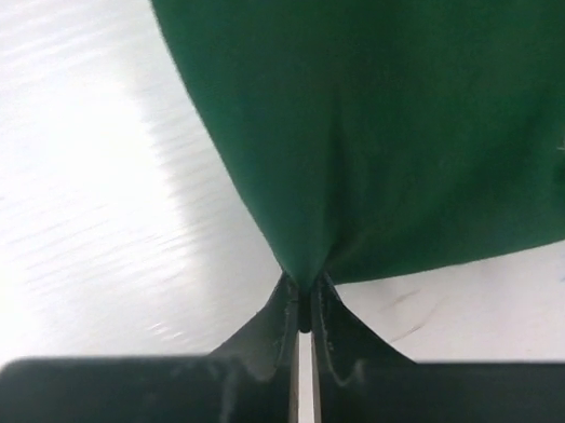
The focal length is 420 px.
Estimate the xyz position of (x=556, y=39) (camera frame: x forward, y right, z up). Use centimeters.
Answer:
(13.8, 9.3, 5.8)

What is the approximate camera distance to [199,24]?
13.4cm

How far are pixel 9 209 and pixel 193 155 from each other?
7.2cm

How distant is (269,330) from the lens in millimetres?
92

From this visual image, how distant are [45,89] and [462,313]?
182 millimetres

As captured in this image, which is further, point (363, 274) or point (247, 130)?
point (363, 274)

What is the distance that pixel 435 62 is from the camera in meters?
0.138

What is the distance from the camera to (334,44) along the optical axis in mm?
136

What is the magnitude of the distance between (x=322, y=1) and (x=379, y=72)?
2.8 centimetres

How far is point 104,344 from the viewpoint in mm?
177

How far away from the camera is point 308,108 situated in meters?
0.139

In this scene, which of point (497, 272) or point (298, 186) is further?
point (497, 272)

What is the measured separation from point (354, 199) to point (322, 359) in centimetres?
8.0

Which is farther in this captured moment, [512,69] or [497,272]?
[497,272]

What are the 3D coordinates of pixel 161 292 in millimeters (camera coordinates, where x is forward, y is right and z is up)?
(171, -48, -33)

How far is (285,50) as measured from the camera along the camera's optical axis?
135 millimetres

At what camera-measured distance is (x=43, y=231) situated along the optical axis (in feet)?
0.539

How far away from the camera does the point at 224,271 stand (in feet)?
0.553

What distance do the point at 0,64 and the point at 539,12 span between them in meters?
0.180

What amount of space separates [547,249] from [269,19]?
140mm

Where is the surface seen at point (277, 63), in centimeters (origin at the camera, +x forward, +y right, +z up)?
(13.6, -0.1, 4.7)
